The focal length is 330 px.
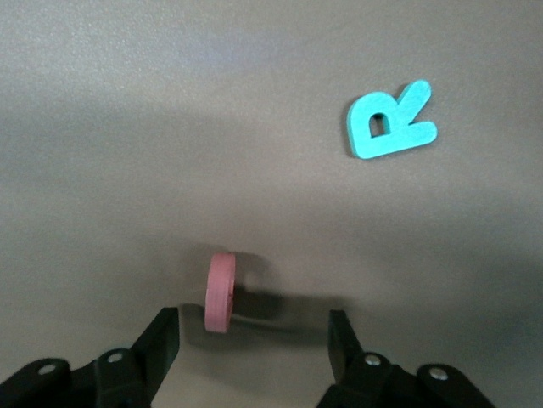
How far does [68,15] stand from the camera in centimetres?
12.9

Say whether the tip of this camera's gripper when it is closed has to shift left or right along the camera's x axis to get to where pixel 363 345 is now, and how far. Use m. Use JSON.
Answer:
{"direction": "right", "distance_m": 0.054}

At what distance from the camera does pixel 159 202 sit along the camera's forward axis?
14.4 cm

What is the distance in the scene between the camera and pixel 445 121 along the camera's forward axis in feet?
0.449

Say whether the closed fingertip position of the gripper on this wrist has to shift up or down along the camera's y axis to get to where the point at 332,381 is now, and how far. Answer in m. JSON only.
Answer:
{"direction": "down", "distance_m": 0.024}

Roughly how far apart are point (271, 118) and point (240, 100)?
14 mm

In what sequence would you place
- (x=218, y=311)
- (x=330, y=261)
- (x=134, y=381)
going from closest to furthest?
(x=134, y=381), (x=218, y=311), (x=330, y=261)

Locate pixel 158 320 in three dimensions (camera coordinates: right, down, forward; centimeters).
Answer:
(-4.9, 4.8, 13.9)

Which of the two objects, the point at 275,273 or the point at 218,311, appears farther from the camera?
the point at 275,273

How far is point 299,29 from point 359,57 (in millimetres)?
27

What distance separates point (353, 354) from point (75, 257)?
0.127m

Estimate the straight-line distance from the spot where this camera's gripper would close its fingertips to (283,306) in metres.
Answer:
0.024

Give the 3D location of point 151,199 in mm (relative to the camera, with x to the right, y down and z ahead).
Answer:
(-54, -4, 144)

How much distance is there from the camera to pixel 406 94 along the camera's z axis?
0.423ft

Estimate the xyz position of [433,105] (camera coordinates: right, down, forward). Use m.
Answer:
(0.066, -0.042, 0.136)

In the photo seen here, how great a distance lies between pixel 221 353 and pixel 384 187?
109 mm

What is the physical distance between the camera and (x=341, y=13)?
0.129 m

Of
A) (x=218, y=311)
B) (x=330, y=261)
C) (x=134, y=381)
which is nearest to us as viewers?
(x=134, y=381)

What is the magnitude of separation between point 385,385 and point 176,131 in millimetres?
121

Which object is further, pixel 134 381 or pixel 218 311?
pixel 218 311

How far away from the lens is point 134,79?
0.134 meters

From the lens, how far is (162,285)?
0.152 meters

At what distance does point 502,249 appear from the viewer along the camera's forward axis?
14.9 cm

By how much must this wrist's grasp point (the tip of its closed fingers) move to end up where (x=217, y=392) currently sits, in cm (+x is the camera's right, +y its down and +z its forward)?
(-1.8, 3.0, 0.0)

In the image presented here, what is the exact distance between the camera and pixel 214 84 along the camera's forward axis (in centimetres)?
13.4

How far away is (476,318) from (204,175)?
0.144m

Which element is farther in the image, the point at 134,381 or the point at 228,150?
the point at 228,150
